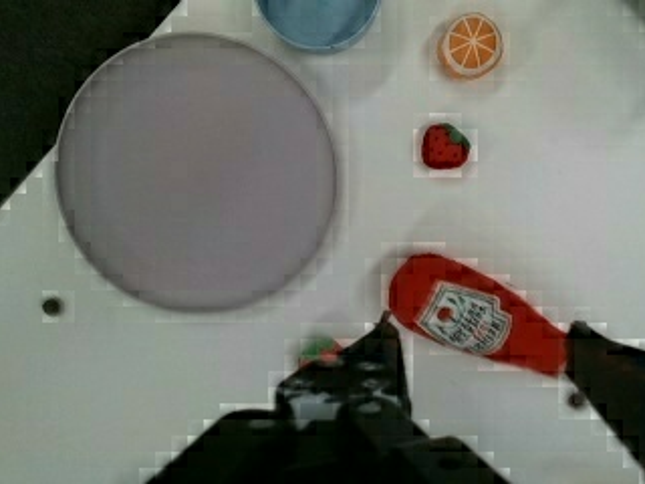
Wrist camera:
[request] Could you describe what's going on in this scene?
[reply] A black gripper reaches over a white surface that holds a large round greyish plate, a red ketchup bottle, a toy-like strawberry and an orange with a cut face. Part of a blue round container shows at the top, and another red and green item is partly hidden behind the gripper.
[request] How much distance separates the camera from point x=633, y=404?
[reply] 13.9 cm
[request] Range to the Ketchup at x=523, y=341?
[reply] 54.7 cm
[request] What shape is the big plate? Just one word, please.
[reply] Round
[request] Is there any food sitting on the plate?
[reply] No, the plate is empty.
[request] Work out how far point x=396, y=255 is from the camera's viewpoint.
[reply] 59.0 cm
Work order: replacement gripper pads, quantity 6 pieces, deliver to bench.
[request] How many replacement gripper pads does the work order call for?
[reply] 6 pieces
